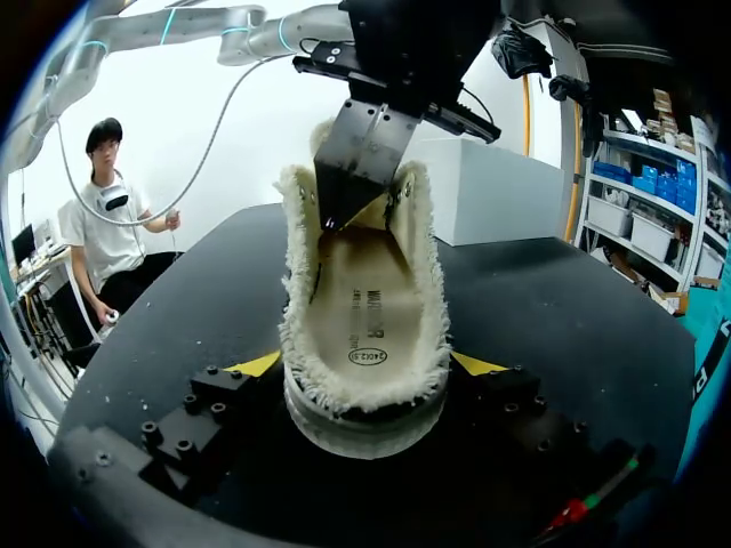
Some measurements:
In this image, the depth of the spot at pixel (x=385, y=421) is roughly 6.6 centimeters.
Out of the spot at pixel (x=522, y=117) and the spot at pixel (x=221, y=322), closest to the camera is the spot at pixel (x=221, y=322).
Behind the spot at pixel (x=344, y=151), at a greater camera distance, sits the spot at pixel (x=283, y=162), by 111.0 centimeters.
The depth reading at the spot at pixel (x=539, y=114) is 122.5 centimeters.
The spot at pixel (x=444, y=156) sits 27.8 centimeters from the camera.
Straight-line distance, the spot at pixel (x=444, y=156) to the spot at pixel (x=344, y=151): 21.2 centimeters.
